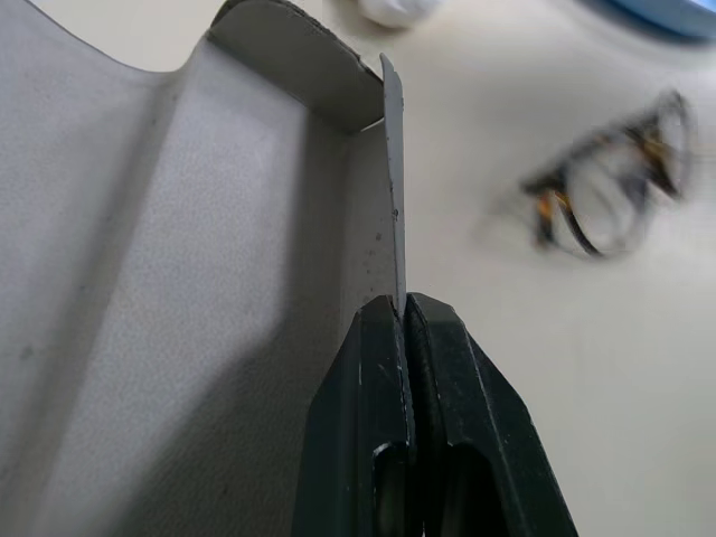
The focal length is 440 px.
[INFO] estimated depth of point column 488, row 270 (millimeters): 153
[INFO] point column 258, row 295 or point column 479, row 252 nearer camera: point column 258, row 295
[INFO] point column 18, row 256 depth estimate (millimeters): 96
